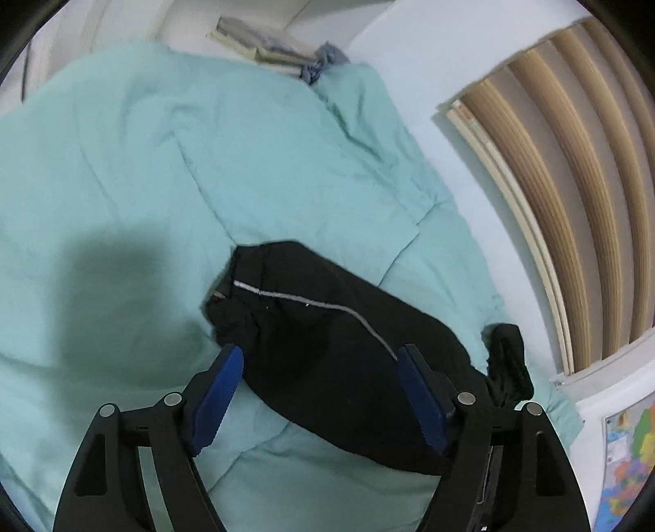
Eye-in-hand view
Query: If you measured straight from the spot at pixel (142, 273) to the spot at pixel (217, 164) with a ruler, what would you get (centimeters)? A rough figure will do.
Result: Around 13 centimeters.
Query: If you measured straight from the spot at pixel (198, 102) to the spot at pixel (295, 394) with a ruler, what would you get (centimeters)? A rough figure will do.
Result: Around 30 centimeters.
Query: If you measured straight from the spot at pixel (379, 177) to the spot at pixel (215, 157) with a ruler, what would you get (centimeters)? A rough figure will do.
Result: Around 33 centimeters.
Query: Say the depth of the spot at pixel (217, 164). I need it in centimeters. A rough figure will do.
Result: 21 centimeters, roughly.
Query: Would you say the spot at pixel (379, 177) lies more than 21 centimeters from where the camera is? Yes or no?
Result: yes
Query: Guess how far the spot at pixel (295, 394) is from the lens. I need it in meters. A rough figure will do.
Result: I'd estimate 0.18 meters.
